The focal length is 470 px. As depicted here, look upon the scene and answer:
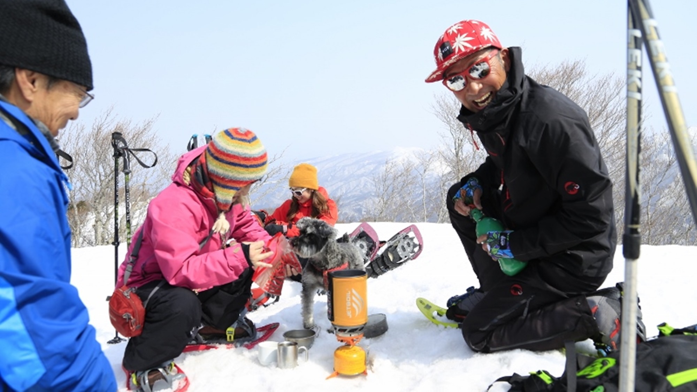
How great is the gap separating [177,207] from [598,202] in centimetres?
252

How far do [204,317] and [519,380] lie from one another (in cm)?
216

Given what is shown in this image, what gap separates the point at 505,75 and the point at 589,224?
1.04 meters

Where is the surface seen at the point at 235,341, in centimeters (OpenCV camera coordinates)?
(-86, 110, 356)

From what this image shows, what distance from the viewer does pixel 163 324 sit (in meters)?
2.88

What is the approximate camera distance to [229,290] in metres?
3.40

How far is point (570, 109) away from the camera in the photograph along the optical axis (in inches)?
109

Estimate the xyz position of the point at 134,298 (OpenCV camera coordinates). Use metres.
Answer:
(-1.31, 0.63, 2.89)

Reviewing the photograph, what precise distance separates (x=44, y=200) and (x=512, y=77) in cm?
255

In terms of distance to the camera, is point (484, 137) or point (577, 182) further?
point (484, 137)

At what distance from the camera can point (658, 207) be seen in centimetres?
2456

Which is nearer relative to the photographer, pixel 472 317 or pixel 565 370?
pixel 565 370

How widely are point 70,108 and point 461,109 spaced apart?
2.37 meters

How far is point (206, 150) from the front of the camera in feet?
10.4

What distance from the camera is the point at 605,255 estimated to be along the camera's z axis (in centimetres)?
284

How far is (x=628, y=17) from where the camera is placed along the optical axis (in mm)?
1414

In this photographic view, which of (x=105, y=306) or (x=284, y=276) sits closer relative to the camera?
(x=284, y=276)

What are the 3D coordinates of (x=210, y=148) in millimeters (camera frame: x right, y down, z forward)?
(-900, -312, 3080)

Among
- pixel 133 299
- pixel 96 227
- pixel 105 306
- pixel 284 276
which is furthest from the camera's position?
pixel 96 227

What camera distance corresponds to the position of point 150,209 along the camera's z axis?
3000mm

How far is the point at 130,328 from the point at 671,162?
2644 centimetres

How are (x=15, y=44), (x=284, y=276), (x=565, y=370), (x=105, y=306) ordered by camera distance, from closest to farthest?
1. (x=15, y=44)
2. (x=565, y=370)
3. (x=284, y=276)
4. (x=105, y=306)

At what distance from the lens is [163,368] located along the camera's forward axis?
2.92 metres
